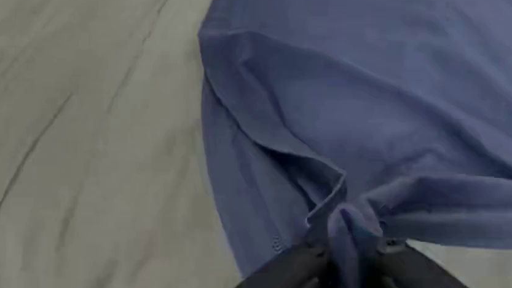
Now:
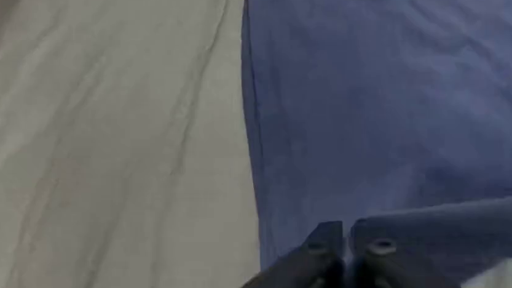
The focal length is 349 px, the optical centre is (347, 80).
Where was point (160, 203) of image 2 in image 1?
[99, 114]
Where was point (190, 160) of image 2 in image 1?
[137, 78]
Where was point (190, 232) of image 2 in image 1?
[124, 147]
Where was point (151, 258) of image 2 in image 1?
[80, 167]
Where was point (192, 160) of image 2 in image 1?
[139, 79]
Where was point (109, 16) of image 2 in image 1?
out of view
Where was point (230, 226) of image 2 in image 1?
[163, 148]
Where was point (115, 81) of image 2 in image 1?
out of view
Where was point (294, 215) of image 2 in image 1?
[228, 149]
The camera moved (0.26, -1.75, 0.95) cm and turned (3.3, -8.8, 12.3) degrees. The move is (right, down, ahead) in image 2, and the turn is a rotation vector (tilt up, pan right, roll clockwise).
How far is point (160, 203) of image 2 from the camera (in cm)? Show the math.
In image 1: (99, 114)
Lens distortion: too large to triangulate
Depth by eye ≈ 21.1 cm
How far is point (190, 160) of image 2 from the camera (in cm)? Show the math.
In image 1: (137, 78)
Lens distortion: too large to triangulate
Depth by eye ≈ 23.5 cm
